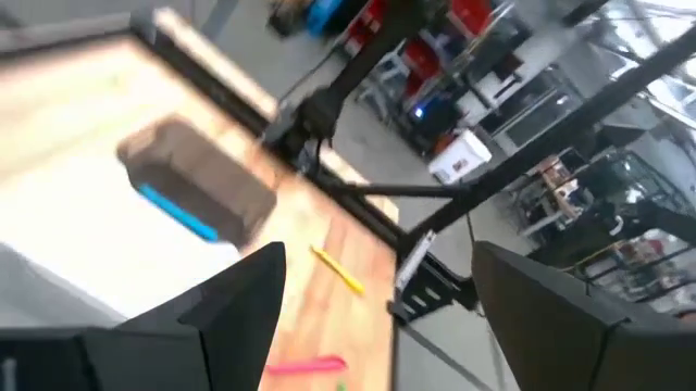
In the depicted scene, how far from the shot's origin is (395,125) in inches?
162.88

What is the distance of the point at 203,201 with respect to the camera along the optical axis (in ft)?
1.821

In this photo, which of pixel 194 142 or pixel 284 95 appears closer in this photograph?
pixel 194 142

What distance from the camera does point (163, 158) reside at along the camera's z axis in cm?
54.7

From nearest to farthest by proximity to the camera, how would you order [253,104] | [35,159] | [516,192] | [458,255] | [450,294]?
1. [35,159]
2. [253,104]
3. [450,294]
4. [458,255]
5. [516,192]

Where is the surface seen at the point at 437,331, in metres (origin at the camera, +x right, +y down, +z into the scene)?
(0.570, 0.876, 2.307)

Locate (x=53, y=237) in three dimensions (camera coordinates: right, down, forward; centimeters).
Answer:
(-29.0, 3.8, 34.0)

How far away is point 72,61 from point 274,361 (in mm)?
552

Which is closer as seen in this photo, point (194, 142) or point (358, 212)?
point (194, 142)

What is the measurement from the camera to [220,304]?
6.6 cm

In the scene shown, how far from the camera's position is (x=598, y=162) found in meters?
4.499

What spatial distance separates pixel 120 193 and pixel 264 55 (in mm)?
2893

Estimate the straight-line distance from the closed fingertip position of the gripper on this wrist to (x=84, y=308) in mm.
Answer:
348

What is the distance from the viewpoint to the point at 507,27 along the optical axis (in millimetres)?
4286

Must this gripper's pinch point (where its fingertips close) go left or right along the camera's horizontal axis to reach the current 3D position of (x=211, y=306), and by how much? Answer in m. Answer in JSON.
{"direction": "left", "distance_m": 0.036}

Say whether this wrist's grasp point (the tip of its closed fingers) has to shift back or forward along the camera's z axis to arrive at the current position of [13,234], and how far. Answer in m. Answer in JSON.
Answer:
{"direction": "forward", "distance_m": 0.209}

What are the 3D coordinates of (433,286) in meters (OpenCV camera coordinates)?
(0.210, 0.223, 0.898)

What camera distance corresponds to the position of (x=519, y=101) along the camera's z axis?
473.9 centimetres

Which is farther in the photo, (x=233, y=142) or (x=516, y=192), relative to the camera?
(x=516, y=192)

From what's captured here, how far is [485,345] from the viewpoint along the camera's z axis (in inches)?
103.20

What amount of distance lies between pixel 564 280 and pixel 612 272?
425.3cm

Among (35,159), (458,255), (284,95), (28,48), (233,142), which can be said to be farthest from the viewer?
(458,255)

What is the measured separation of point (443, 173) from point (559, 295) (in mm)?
4236

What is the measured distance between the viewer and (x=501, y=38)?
434.7cm

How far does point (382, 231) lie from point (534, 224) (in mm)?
4874

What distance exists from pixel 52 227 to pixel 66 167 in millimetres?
124

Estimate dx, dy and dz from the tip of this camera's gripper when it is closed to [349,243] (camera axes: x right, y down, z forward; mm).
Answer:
(-13, 77, 646)
